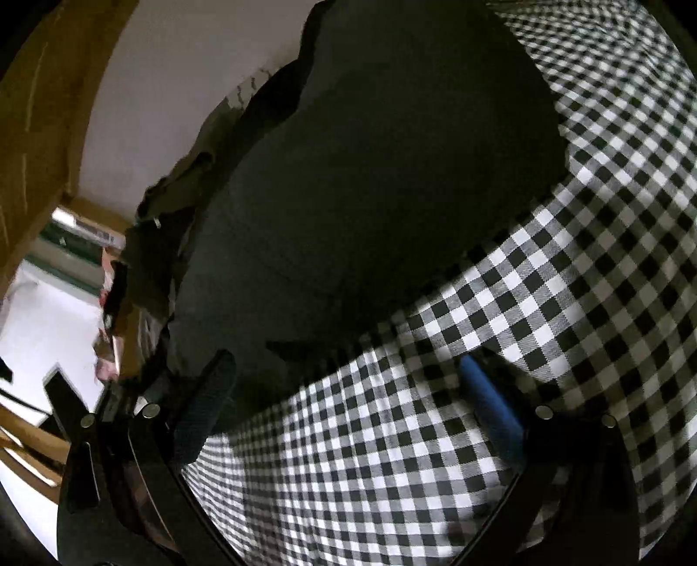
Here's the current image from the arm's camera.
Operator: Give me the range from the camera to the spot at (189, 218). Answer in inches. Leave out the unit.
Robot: 19.2
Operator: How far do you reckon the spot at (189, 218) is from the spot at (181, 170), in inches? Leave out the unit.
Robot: 4.3
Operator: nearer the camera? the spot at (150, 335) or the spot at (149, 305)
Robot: spot at (149, 305)
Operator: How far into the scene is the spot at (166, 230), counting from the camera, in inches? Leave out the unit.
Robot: 18.3
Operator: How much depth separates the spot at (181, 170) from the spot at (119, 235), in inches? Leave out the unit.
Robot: 21.3
